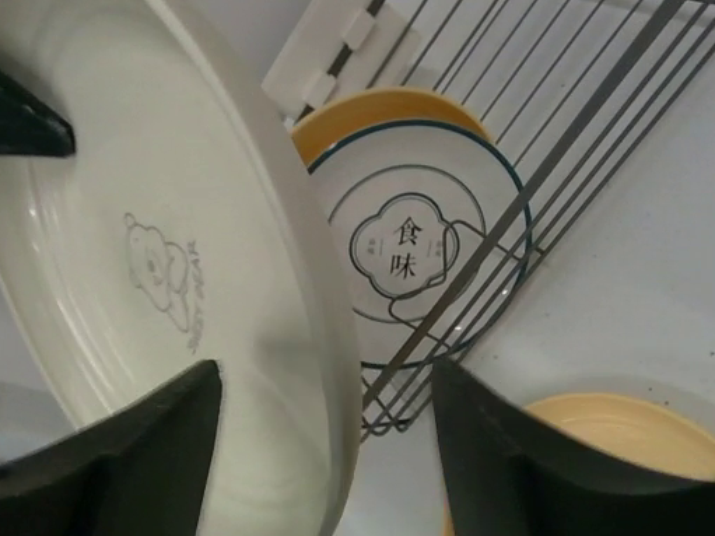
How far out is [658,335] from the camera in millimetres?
338

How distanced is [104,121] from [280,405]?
104 millimetres

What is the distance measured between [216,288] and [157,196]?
0.112 ft

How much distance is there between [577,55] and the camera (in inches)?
17.56

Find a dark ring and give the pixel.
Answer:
(420, 245)

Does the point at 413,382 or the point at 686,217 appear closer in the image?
the point at 686,217

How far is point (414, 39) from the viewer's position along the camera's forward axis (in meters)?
0.504

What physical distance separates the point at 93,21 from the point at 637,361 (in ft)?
1.096

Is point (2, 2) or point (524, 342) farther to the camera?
point (524, 342)

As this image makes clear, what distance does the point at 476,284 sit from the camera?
410 mm

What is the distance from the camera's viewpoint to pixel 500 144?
465 mm

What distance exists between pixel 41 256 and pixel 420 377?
300mm

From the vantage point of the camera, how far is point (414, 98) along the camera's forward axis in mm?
342

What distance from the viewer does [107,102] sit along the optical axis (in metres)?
0.167

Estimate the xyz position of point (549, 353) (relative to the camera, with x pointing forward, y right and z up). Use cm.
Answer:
(38.1, 13.2, -5.9)

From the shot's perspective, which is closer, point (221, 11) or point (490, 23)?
point (490, 23)

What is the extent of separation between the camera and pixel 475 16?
53.9cm

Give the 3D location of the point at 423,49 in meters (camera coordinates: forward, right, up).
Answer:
(0.565, 0.065, 0.218)
